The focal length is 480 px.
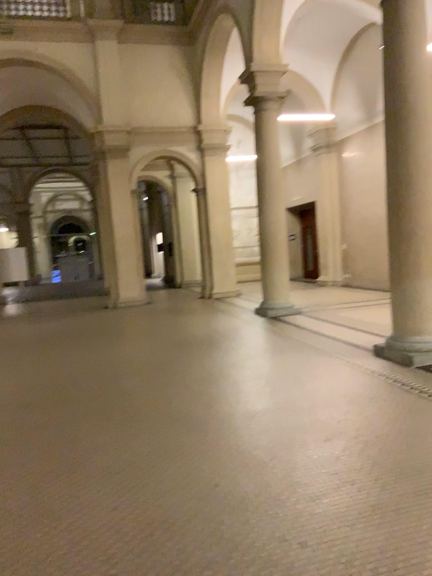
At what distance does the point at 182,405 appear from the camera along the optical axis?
170 inches

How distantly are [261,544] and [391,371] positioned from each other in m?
3.06

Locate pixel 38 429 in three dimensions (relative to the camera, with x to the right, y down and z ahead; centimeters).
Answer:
(-145, 121, 392)

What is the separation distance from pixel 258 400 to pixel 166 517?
1.91 m

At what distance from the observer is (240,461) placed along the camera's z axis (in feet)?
10.3

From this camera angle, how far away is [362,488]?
2.70 meters

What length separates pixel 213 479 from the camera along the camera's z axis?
2.92 m

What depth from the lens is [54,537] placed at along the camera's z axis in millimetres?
2414

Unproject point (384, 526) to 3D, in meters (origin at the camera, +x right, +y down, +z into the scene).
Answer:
(0.83, 1.20, 2.34)

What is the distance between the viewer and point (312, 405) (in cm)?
411

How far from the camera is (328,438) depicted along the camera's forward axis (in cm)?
340

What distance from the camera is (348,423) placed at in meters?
3.66

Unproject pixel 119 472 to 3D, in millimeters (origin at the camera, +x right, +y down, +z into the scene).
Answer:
(-616, 1227, 3080)

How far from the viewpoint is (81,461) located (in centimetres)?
328

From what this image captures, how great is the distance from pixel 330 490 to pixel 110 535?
3.99 feet
